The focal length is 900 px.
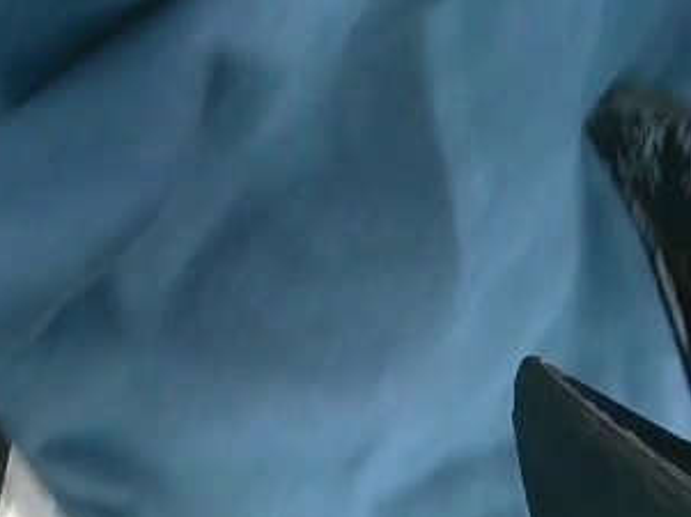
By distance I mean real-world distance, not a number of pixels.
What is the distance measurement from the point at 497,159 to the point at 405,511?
8.4cm

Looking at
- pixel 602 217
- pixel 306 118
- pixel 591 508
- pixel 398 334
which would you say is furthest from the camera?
pixel 602 217

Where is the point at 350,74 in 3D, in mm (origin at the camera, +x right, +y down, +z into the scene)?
(0, -29, 142)

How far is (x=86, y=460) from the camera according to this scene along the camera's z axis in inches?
5.74

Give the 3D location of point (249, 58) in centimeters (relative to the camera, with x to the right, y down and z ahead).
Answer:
(-1.4, -2.8, 12.6)

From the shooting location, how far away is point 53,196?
0.383ft

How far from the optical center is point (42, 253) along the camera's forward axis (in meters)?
0.12

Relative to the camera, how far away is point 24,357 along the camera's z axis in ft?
0.43

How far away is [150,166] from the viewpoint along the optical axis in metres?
0.12

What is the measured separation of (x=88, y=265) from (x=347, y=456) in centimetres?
7.8

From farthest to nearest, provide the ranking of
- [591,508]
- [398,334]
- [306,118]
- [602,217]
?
[602,217]
[398,334]
[306,118]
[591,508]

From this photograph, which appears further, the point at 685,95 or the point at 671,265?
the point at 685,95

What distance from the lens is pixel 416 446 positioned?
0.20 meters

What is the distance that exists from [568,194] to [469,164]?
0.03 meters

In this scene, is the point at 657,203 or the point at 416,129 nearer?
the point at 416,129

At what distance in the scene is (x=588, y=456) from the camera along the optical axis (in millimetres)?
117

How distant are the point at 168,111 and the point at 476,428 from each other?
115mm

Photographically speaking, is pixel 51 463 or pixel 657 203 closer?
pixel 51 463

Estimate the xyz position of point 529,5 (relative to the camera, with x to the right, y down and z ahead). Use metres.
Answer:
(0.031, -0.044, 0.160)

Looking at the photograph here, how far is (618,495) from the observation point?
0.354ft

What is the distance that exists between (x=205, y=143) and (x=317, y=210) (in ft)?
0.09

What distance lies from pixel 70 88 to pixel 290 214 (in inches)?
1.77

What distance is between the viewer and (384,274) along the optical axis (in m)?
0.17
